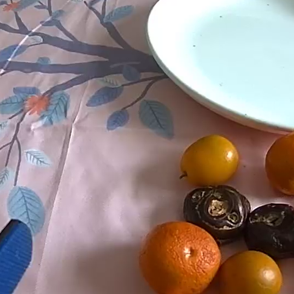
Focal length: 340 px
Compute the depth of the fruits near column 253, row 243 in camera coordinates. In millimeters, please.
about 195 mm
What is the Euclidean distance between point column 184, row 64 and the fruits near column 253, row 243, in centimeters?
about 18.2 cm
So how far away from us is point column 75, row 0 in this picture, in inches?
about 16.6 in
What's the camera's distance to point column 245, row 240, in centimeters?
about 20.3 cm
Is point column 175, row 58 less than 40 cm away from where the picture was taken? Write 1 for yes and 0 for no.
1
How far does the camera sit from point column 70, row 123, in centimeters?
about 28.1 cm
